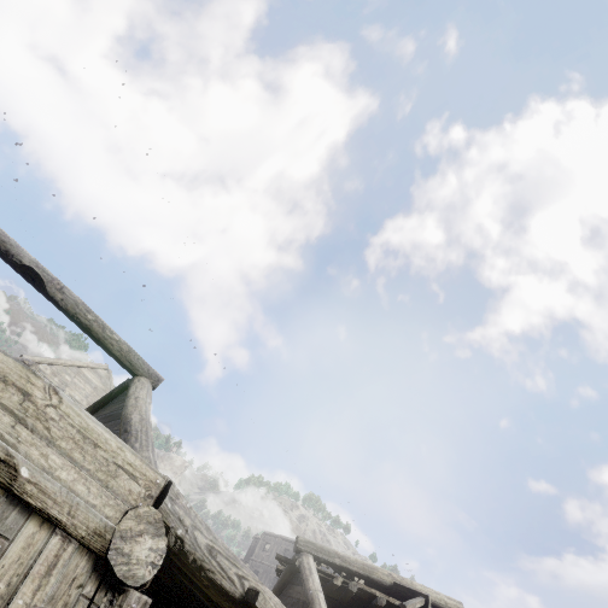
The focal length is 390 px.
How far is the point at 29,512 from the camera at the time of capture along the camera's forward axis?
314cm

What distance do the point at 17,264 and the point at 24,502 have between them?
21.1ft

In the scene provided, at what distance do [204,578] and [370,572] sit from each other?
898 cm

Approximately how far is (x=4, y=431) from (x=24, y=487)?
0.49 m

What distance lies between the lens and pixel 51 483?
126 inches

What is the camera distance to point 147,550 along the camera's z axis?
11.5ft

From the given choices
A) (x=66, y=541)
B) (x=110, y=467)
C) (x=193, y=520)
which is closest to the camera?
(x=66, y=541)

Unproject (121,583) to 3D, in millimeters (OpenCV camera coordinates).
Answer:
(-1631, 2480, 3393)

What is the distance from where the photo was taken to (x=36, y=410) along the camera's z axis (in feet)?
11.1

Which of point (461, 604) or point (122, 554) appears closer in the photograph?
point (122, 554)

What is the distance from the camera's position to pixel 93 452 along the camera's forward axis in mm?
3580

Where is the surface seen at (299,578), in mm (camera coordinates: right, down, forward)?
(-146, 7400, 10439)

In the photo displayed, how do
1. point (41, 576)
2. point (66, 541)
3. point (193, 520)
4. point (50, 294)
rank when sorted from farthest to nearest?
point (50, 294) > point (193, 520) > point (66, 541) > point (41, 576)

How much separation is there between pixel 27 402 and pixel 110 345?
17.4 feet

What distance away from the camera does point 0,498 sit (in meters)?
3.03

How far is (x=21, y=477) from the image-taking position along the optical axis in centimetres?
310

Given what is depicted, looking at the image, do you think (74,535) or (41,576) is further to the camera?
(74,535)

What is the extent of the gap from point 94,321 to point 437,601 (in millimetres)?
11812

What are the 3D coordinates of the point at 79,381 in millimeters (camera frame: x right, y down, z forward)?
(-14239, 4919, 23950)

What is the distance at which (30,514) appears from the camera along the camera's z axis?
3.13 meters

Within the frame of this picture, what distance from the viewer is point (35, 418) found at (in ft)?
11.1

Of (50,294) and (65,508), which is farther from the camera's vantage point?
(50,294)

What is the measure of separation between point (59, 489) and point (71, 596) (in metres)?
0.85
